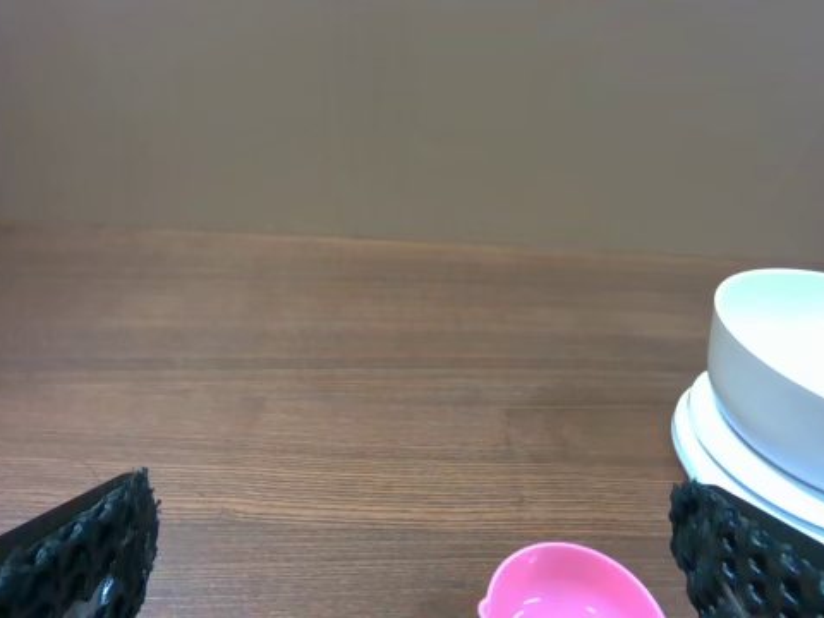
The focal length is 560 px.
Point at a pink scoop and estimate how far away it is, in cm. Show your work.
Location: (558, 581)
Edges: (491, 580), (637, 580)
Span in the image = 637 − 491 = 146 px
Actual span ≈ 6.3 cm
Depth = focal length × actual span ÷ span in the image = 560 × 6.3 ÷ 146 = 24.2 cm
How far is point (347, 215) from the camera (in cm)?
61.0
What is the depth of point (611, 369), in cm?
43.4
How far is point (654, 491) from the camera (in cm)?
32.8
